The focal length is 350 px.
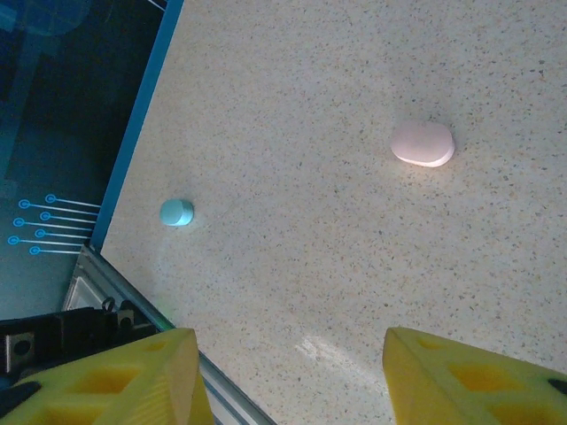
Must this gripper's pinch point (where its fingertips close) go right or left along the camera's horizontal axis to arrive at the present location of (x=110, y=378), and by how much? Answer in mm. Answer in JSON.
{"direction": "left", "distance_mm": 38}

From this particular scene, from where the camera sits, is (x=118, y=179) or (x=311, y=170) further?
(x=118, y=179)

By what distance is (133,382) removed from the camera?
2.51 inches

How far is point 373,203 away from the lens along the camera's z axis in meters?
0.37

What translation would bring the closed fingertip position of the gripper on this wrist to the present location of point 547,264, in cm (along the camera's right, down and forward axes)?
(21.2, 0.5, 18.6)

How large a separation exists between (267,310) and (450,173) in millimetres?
261

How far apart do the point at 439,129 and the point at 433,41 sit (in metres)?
0.11

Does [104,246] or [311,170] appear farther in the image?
[104,246]

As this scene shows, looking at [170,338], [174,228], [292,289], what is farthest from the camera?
[174,228]

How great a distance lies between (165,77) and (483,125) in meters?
0.55

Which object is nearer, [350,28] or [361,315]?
[361,315]

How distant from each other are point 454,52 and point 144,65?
1.984ft

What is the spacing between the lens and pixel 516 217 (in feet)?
0.97

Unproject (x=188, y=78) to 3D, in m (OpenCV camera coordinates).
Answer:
(-0.169, -0.241, 0.605)

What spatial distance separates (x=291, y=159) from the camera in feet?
1.47

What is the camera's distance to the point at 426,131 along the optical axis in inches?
12.81

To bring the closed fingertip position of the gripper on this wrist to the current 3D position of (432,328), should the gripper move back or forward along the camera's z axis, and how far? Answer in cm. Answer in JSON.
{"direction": "forward", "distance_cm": 22.9}

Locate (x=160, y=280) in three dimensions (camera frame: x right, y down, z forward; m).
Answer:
(-0.204, 0.106, 0.570)

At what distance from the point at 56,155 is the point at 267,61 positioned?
1.468 feet

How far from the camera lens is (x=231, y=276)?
0.48 metres

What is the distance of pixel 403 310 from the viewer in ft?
1.11

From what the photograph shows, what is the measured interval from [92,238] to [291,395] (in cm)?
56.9

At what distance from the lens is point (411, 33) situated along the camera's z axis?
0.38 m

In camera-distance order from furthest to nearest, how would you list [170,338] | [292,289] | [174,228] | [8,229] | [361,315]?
1. [8,229]
2. [174,228]
3. [292,289]
4. [361,315]
5. [170,338]

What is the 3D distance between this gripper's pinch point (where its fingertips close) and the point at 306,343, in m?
0.32

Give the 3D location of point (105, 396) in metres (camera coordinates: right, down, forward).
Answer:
(-0.031, 0.031, 0.059)

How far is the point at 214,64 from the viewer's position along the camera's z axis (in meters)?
0.57
